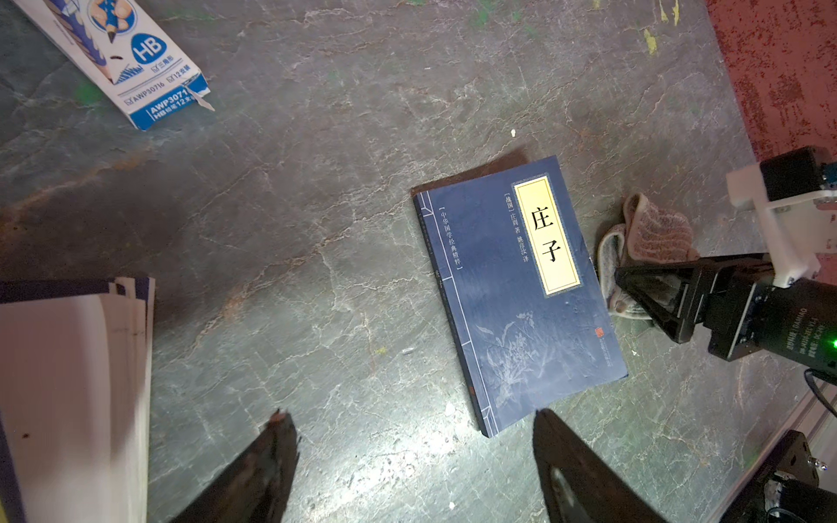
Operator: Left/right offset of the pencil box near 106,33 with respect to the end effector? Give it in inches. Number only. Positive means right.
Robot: -7.0
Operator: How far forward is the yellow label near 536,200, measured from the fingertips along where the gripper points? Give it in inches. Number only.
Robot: 7.7
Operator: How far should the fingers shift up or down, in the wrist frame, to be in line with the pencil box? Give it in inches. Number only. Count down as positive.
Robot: -4.7
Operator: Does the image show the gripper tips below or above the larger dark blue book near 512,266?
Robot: below
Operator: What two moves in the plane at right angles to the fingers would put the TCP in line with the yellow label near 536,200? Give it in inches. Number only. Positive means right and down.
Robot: (4.3, -0.5)
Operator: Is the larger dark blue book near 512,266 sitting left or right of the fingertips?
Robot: right
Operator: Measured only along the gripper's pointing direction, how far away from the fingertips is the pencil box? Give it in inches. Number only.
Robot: 5.6
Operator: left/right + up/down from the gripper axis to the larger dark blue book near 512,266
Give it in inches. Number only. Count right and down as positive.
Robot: (3.3, 1.2)
